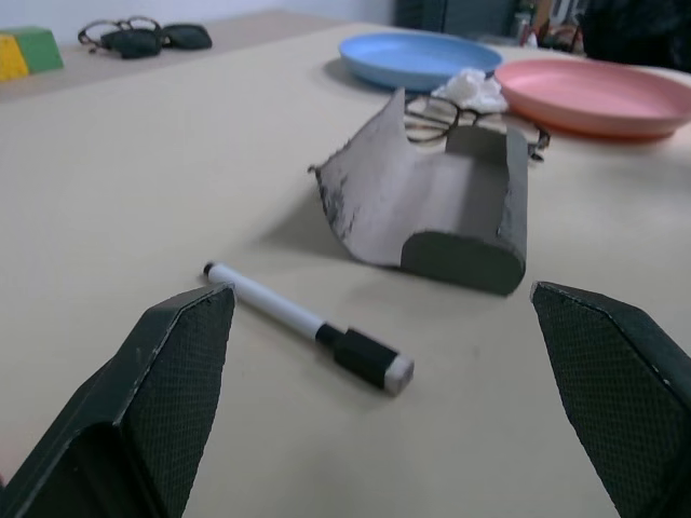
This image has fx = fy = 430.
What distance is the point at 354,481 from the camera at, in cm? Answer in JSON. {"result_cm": 12.9}
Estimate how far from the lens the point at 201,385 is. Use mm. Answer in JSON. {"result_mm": 81}
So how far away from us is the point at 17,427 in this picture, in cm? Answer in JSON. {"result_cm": 14.2}
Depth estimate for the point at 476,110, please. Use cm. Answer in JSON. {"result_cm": 38.8}
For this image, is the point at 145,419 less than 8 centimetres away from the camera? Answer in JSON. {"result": true}
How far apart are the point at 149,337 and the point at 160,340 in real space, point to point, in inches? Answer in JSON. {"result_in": 0.1}
